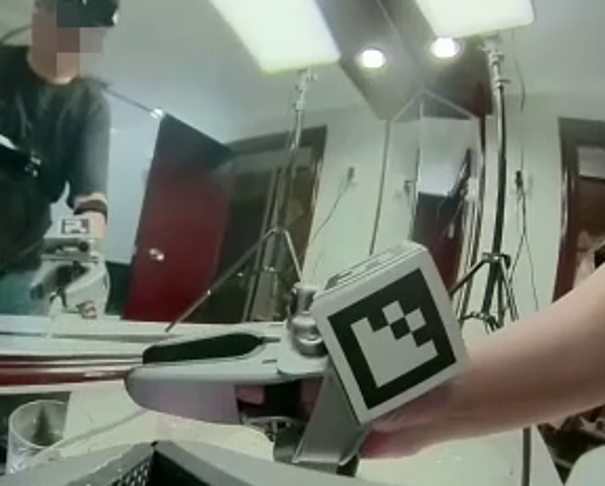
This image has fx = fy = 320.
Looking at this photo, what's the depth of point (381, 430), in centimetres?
18.5 centimetres
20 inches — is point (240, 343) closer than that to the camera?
Yes
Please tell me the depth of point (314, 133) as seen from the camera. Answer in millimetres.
2041 millimetres
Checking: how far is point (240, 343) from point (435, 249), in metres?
1.699 metres
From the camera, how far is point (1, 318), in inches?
21.2 inches
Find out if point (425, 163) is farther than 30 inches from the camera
Yes
